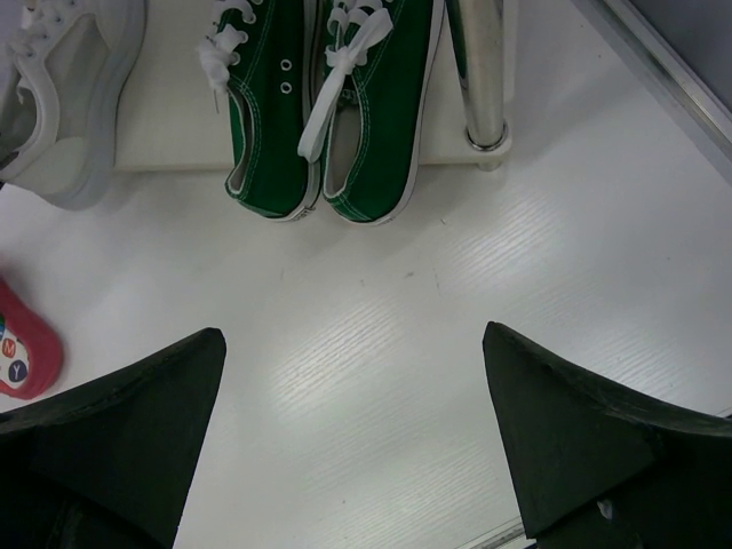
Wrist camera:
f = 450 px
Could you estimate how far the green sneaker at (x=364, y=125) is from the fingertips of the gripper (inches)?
7.7
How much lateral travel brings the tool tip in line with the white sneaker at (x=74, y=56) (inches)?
left 9.4
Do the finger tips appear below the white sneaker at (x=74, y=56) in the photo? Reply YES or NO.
YES.
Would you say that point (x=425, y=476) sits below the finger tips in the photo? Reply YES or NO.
YES.
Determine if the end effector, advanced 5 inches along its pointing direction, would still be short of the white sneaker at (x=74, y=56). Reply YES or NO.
YES.
